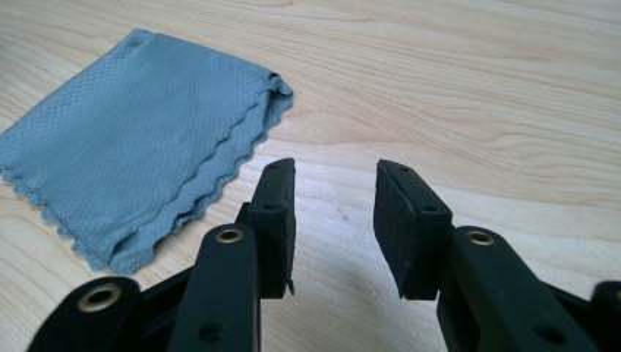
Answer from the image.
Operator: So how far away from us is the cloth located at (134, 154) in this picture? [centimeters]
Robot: approx. 17.0 cm
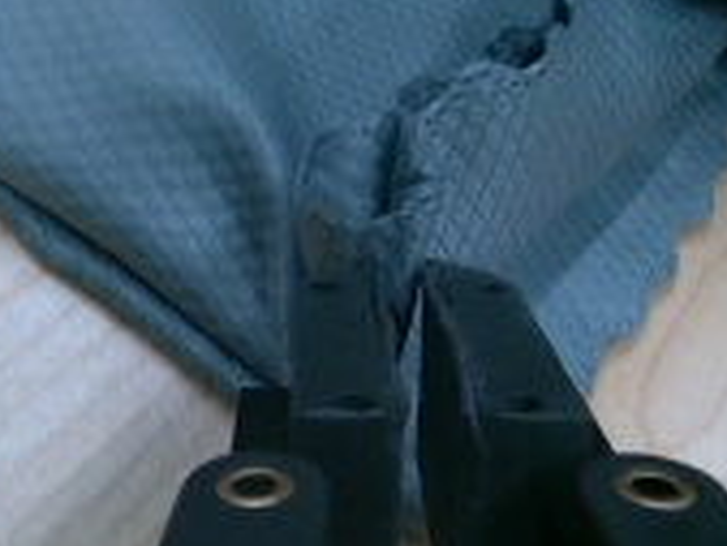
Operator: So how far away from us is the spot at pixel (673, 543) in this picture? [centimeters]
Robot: approx. 6.0 cm
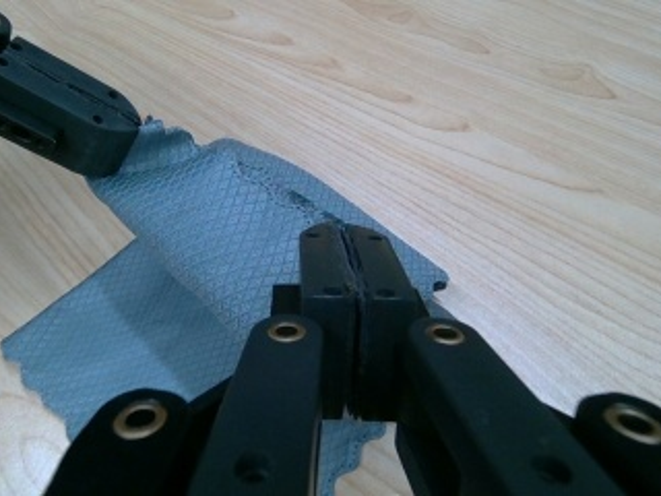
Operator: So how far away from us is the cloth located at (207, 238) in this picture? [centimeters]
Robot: approx. 11.3 cm
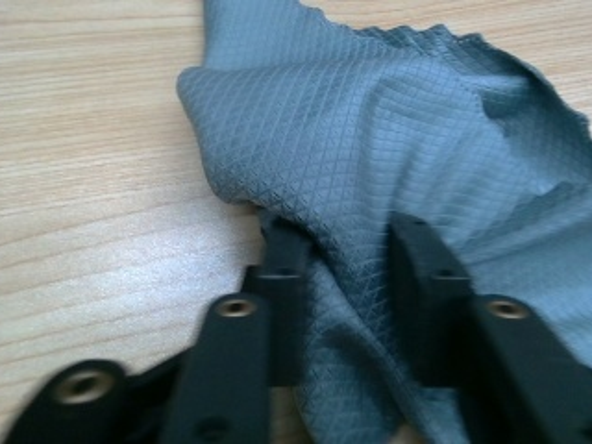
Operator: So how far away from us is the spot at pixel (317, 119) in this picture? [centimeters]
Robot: approx. 9.0 cm
